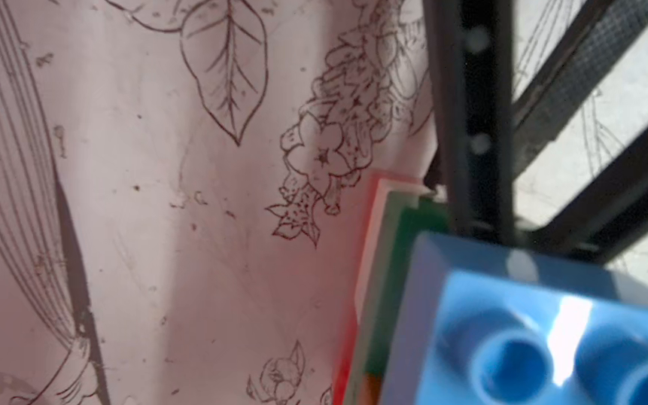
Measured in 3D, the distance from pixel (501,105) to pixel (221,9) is 107 millimetres.
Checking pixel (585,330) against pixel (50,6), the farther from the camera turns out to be pixel (50,6).
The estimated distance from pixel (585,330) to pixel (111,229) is 148 millimetres.
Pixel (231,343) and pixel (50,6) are 115 millimetres apart.
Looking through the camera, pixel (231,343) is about 169 millimetres away.
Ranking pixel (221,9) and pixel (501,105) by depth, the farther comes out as pixel (221,9).
